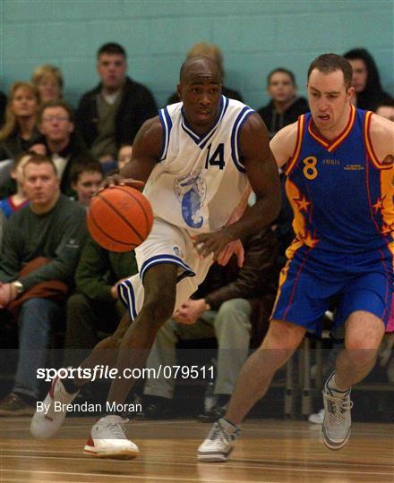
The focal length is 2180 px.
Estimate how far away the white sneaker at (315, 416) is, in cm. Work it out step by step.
Edge pixels: (319, 410), (319, 425)
Physical size across the line of sight ≈ 9.2 cm
Apparent size = 425 − 410 = 15 px
Distance = focal length × physical size / apparent size = 2180 × 9.2 / 15 = 1337.1 cm
